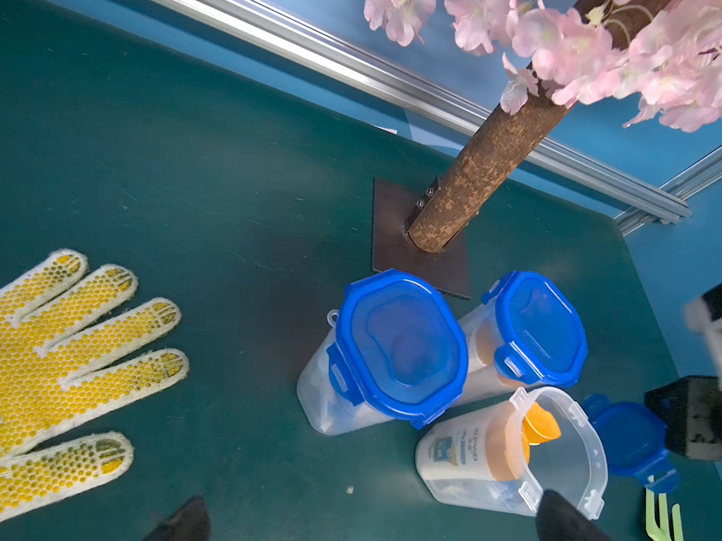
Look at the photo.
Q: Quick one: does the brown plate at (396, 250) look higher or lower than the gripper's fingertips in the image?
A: The brown plate at (396, 250) is higher in the image.
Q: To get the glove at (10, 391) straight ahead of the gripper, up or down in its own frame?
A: You'd move down.
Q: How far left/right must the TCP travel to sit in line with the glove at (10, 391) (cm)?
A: Estimate: 23.8 centimeters to the left.
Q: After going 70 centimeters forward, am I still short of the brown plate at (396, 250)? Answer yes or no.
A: No.
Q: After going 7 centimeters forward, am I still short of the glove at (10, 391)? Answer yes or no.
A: Yes.
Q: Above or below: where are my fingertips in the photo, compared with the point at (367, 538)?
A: In the photo, the fingertips are above the point at (367, 538).
